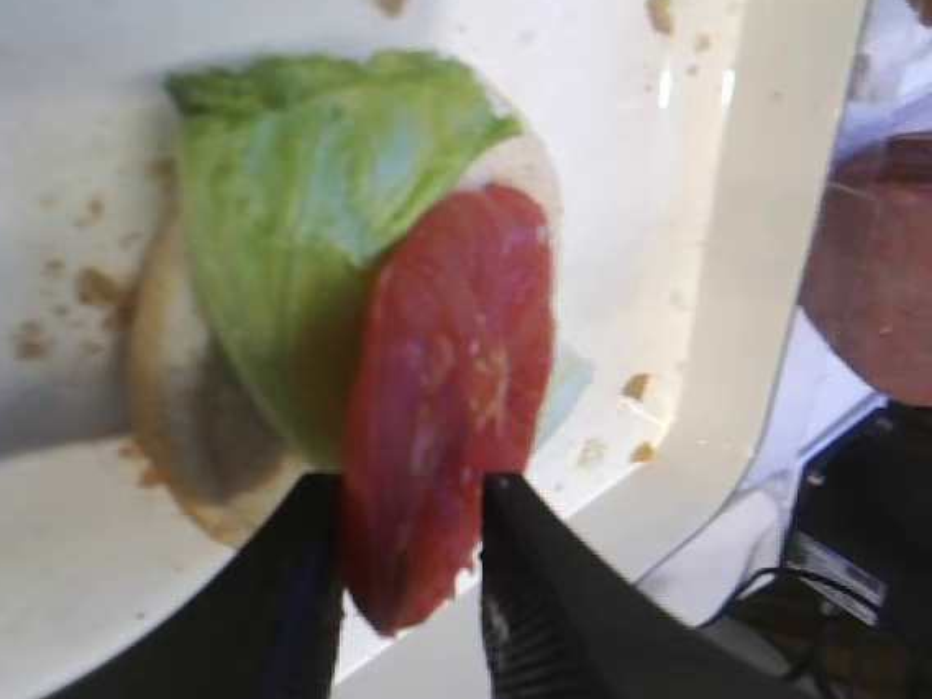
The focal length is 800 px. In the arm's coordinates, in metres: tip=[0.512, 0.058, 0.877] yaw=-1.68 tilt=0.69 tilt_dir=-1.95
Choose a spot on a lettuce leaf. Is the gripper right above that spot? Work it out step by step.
Lettuce leaf: pixel (314, 158)
Spot straight below the gripper: (416, 530)
Error right in the picture ~ 0.000 m
Error up in the picture ~ 0.051 m
Picture right, in the arm's axes = (cos(yaw), sin(yaw)) = (cos(-1.68), sin(-1.68)) = (-0.109, -0.994)
Picture up, in the arm's axes = (-sin(yaw), cos(yaw)) = (0.994, -0.109)
Move = error right * picture right + error up * picture up = 0.000 * (-0.109, -0.994) + 0.051 * (0.994, -0.109) = (0.051, -0.006) m
Goal = tip + move = (0.512, 0.058) + (0.051, -0.006) = (0.563, 0.052) m
Distance to move = sqrt(0.051**2 + (-0.006)**2) = 0.051 m
Lined up (within 0.02 m)? 0.051 >= 0.02, so no
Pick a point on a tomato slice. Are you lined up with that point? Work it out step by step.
Tomato slice: pixel (456, 358)
Spot straight below the gripper: (416, 530)
Error right in the picture ~ 0.010 m
Error up in the picture ~ 0.024 m
Picture right, in the arm's axes = (cos(yaw), sin(yaw)) = (cos(-1.68), sin(-1.68)) = (-0.109, -0.994)
Picture up, in the arm's axes = (-sin(yaw), cos(yaw)) = (0.994, -0.109)
Move = error right * picture right + error up * picture up = 0.010 * (-0.109, -0.994) + 0.024 * (0.994, -0.109) = (0.023, -0.013) m
Goal = tip + move = (0.512, 0.058) + (0.023, -0.013) = (0.535, 0.045) m
Distance to move = sqrt(0.023**2 + (-0.013)**2) = 0.026 m
Lined up (within 0.02 m)? 0.026 >= 0.02, so no
